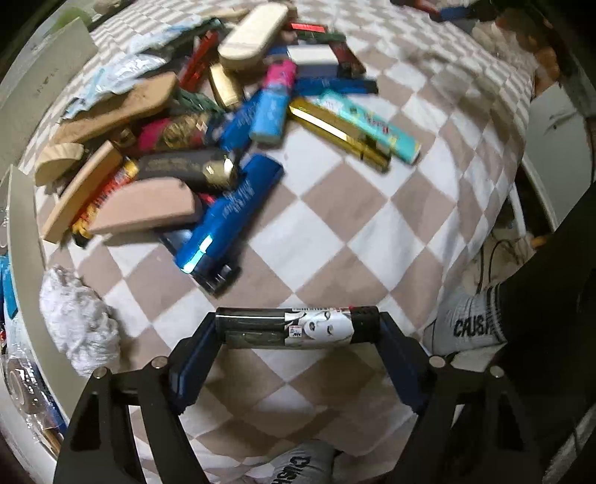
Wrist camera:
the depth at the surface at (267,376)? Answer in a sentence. Its depth is about 11.6 centimeters.
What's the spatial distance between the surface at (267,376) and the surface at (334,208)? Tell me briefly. Straight line: 10.4 centimeters.
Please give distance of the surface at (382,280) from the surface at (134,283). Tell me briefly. Looks like 15.4 centimeters.
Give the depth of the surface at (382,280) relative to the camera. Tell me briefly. Looks like 12.5 centimeters.
